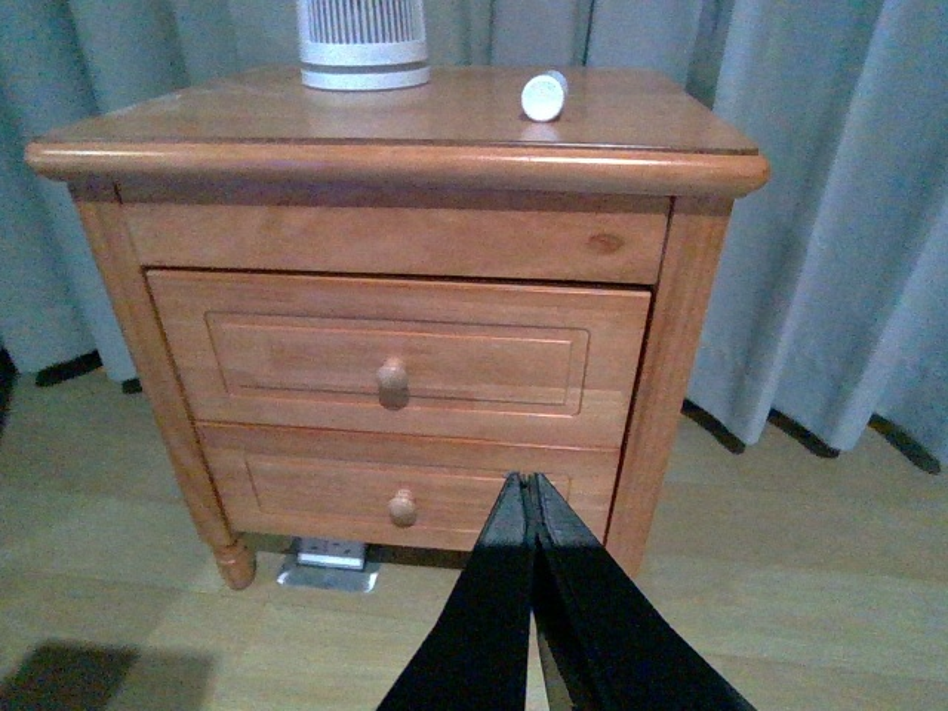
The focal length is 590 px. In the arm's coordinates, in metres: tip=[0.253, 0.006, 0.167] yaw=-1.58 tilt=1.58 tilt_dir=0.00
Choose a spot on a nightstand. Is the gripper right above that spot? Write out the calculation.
Nightstand: pixel (637, 245)
Going straight down, the gripper lands: below the picture
Error right in the picture ≈ 0.095 m
Error up in the picture ≈ 0.301 m
Picture right, in the arm's axes = (cos(yaw), sin(yaw)) = (cos(-1.58), sin(-1.58)) = (-0.009, -1.000)
Picture up, in the arm's axes = (-sin(yaw), cos(yaw)) = (1.000, -0.009)
Move = error right × picture right + error up × picture up = 0.095 × (-0.009, -1.000) + 0.301 × (1.000, -0.009) = (0.300, -0.098) m
New position = tip + move = (0.253, 0.006) + (0.300, -0.098) = (0.553, -0.092) m
Length of the move = √(0.300² + (-0.098)²) = 0.316 m
Lined up (within 0.02 m)? 0.316 ≥ 0.02, so no
